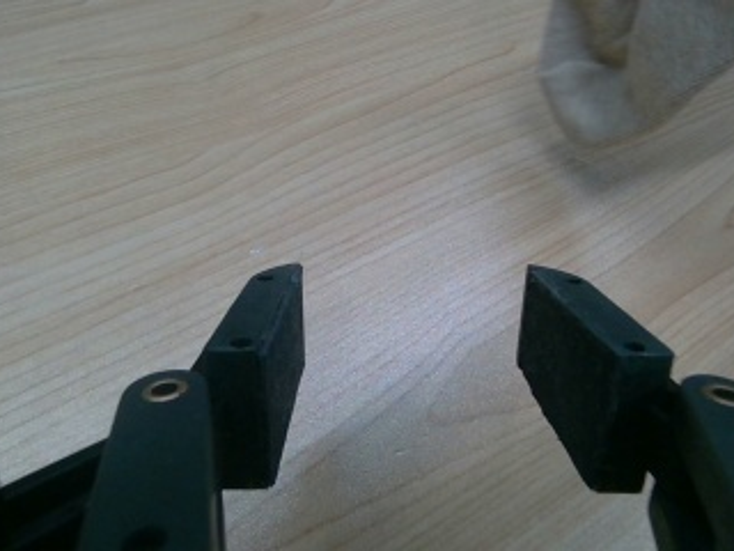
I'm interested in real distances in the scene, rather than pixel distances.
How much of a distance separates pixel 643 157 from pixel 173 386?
0.634 ft

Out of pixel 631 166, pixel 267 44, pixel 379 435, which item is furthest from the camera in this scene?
pixel 267 44

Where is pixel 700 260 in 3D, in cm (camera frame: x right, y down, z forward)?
(10.8, -0.5, 16.1)

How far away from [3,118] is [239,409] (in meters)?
0.197

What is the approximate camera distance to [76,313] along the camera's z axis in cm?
14.2

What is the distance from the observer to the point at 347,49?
0.237m

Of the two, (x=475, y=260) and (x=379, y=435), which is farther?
(x=475, y=260)

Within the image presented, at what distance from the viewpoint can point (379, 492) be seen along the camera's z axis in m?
0.115

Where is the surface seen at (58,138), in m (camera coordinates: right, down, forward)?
(-0.120, -0.053, 0.191)

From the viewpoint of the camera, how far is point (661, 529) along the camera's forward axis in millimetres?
66

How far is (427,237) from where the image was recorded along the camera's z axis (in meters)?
0.165

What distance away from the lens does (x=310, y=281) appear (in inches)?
6.00

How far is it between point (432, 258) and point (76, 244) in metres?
0.115

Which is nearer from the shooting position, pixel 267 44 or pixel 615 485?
pixel 615 485

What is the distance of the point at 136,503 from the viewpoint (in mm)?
49

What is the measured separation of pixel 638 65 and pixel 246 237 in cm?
13.4

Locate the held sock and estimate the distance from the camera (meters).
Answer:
(647, 58), 0.150 meters

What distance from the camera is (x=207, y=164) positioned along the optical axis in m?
0.184
